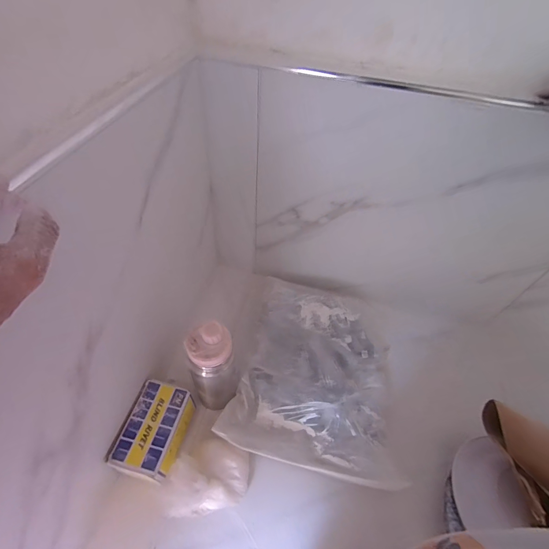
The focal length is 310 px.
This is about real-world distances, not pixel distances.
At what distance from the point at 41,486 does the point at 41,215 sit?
0.34 m

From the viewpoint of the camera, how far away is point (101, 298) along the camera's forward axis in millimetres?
409

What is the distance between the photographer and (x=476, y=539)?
0.769ft

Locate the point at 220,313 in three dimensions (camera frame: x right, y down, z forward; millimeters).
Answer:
(-145, 105, 828)

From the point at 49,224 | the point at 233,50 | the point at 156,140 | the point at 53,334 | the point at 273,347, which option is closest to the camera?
the point at 49,224

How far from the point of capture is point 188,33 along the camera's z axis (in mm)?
468

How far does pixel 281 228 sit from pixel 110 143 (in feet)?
1.29

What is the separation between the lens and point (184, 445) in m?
0.57

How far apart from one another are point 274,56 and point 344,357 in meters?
0.56

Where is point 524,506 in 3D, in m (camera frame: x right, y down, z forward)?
(0.391, 0.363, 0.483)

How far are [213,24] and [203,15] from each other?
0.67 inches

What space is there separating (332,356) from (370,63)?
52.1 cm

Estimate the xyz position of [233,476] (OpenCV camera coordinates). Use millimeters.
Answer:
(-70, 343, 524)

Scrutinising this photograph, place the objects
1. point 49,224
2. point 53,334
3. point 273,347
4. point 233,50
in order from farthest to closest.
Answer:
point 273,347, point 233,50, point 53,334, point 49,224

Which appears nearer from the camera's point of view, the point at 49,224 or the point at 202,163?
the point at 49,224

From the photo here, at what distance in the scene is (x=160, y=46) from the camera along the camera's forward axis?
44.1cm

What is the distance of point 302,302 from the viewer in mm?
728

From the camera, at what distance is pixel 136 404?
0.54 metres

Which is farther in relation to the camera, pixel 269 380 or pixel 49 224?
pixel 269 380

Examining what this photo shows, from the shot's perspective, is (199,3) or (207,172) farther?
(207,172)

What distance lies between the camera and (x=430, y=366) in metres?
0.73

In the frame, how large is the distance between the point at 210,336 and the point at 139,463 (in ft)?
0.76

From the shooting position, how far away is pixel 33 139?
0.27 meters
